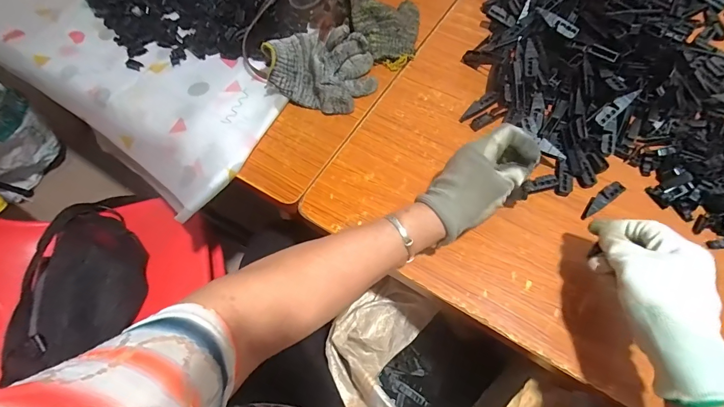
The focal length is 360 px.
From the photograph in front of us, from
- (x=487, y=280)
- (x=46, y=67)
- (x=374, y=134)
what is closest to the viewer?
(x=487, y=280)

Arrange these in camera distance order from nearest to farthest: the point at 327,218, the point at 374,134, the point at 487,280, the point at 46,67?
the point at 487,280 < the point at 327,218 < the point at 374,134 < the point at 46,67

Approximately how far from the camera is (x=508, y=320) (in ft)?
1.264

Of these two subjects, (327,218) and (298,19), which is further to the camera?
(298,19)

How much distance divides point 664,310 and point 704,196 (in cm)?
23.1

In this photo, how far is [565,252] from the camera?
0.411 metres

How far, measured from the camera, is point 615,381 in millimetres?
352

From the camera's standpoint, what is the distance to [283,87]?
50.3cm

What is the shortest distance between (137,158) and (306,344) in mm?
372

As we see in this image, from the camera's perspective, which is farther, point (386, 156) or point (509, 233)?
point (386, 156)

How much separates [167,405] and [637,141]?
565 mm

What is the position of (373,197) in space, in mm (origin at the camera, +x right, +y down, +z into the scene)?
(14, -8, 456)

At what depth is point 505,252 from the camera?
0.416 metres

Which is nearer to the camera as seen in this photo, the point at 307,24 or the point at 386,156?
the point at 386,156

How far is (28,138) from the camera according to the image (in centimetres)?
95.1

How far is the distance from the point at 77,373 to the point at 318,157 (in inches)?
13.42

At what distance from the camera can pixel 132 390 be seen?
190 millimetres

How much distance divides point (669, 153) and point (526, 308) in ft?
0.895

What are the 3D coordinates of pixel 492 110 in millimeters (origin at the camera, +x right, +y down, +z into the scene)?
(177, -126, 496)

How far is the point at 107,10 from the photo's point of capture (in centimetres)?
61.5

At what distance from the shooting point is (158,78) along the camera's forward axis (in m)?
0.554

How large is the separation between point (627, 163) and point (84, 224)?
2.558 ft

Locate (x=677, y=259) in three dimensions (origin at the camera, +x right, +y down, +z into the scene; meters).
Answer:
(0.258, 0.046, 0.299)
